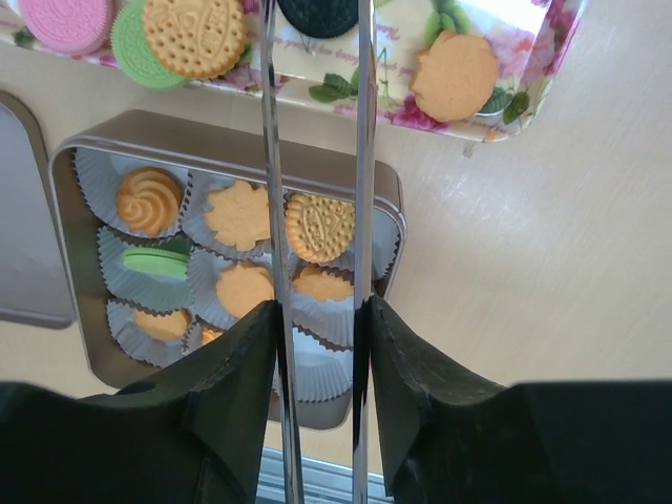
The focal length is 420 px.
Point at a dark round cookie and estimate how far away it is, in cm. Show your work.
Location: (316, 18)
Opposite edges: (287, 19), (357, 19)
Span in the image = 357 - 287 = 70 px
Physical span: about 3.3 cm
Depth = focal length * physical span / span in the image = 420 * 3.3 / 70 = 19.8 cm
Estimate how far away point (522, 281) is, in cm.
28.2
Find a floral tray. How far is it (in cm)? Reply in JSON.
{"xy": [528, 34], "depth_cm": 20.3}
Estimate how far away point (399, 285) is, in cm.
29.3
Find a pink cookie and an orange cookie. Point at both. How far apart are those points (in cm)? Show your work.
Pink cookie: at (70, 26), depth: about 20.3 cm
Orange cookie: at (454, 79), depth: about 20.2 cm
Gap in the image plane: about 19.1 cm
Depth gap = 20.3 - 20.2 = 0.1 cm
Distance = sqrt(gap in the image plane^2 + depth gap^2) = sqrt(19.1^2 + 0.1^2) = 19.1 cm
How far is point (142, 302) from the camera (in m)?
0.291
